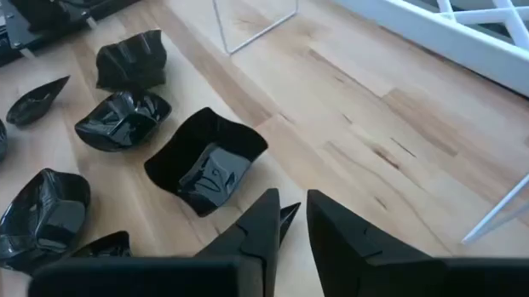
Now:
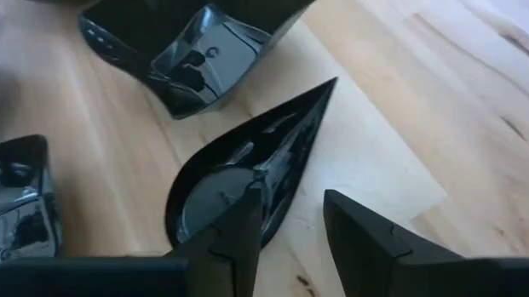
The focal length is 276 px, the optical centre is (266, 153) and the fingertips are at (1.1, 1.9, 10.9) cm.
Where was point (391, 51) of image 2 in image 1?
[316, 164]
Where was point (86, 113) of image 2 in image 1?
[142, 214]
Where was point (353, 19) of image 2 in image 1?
[293, 146]
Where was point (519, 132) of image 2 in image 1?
[383, 205]
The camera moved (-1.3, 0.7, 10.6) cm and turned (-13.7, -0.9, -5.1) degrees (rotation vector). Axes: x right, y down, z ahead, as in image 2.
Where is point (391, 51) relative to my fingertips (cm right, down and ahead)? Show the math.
Match in image 1: (316, 164)
Lens distortion: small
Without the rotation = (316, 164) rotated by (13.7, 0.9, 5.1) degrees = (323, 102)
Shift in x = 323 − 391 = -68 px
Pixels from centre = 323 − 266 = 57 px
Depth = (focal length × move right − pixels from centre × move ahead) ÷ shift = (276 × (-1.3) − 57 × 10.6) ÷ (-68) = (-358.8 − 604.2) ÷ (-68) = -963 ÷ (-68) = 14.2 cm
Right of the camera = (x − centre x) × depth ÷ focal length = (391 − 266) × 14.2 ÷ 276 = 6.4 cm
Down from the camera = (y − centre y) × depth ÷ focal length = (51 − 153) × 14.2 ÷ 276 = -5.2 cm
From the fingertips = (right, down, depth) − fingertips = (6.4, -5.2, 14.2) − (1.1, 1.9, 10.9) = (5.3, -7.1, 3.3) cm
Is that point where the fingertips would close? no
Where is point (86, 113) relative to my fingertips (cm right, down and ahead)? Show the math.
Match in image 1: (142, 214)
Lens distortion: small
Without the rotation = (142, 214) rotated by (13.7, 0.9, 5.1) degrees = (148, 136)
Shift in x = 148 − 86 = 62 px
Pixels from centre = 148 − 266 = -118 px
Depth = (focal length × move right − pixels from centre × move ahead) ÷ shift = (276 × (-1.3) − (-118) × 10.6) ÷ 62 = (-358.8 − (-1250.8)) ÷ 62 = 892 ÷ 62 = 14.4 cm
Right of the camera = (x − centre x) × depth ÷ focal length = (86 − 266) × 14.4 ÷ 276 = -9.4 cm
Down from the camera = (y − centre y) × depth ÷ focal length = (113 − 153) × 14.4 ÷ 276 = -2.1 cm
From the fingertips = (right, down, depth) − fingertips = (-9.4, -2.1, 14.4) − (1.1, 1.9, 10.9) = (-10.5, -4.0, 3.5) cm
Is that point where the fingertips would close? no
